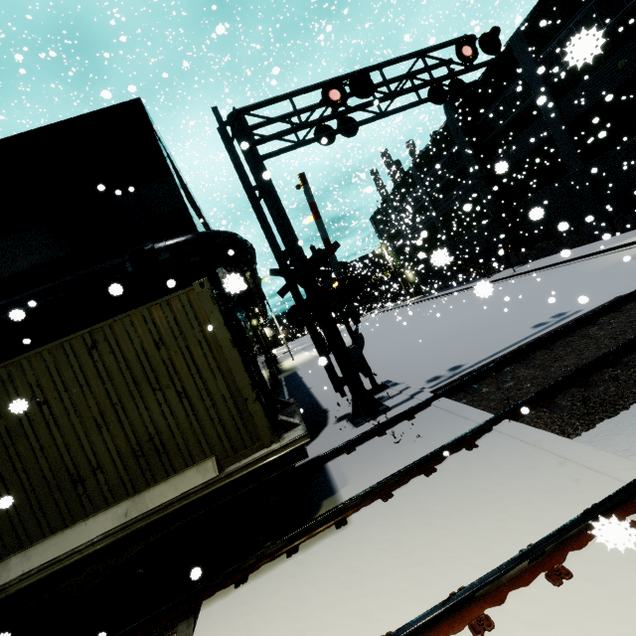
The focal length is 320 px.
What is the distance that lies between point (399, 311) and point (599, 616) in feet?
127

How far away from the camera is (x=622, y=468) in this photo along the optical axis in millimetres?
3441

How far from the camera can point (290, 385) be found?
19.4 meters

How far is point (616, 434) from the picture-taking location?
13.6ft

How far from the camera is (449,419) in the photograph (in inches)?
247

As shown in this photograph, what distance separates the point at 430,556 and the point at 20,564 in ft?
16.7

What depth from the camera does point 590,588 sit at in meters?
2.53

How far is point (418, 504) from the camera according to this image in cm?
434

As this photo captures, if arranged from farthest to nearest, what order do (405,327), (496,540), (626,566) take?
(405,327)
(496,540)
(626,566)

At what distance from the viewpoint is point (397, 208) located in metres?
44.1

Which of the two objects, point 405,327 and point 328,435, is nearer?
point 328,435

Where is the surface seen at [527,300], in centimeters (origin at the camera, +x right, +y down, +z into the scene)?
(975, -81, 1482)

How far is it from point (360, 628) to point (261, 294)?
1603 cm

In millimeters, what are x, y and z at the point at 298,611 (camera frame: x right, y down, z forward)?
(-215, 3259, 3529)

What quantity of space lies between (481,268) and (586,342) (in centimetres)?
2905

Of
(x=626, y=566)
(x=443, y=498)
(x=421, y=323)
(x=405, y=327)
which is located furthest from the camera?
(x=405, y=327)

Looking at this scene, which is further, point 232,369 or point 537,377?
point 537,377

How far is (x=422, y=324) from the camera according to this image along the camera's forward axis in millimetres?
21609

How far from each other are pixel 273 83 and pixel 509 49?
2180 centimetres

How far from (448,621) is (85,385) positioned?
4951 millimetres

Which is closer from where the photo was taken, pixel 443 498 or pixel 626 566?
pixel 626 566

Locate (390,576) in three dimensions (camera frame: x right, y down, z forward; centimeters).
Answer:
(78, 279, 343)

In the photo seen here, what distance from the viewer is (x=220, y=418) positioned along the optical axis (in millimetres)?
4648
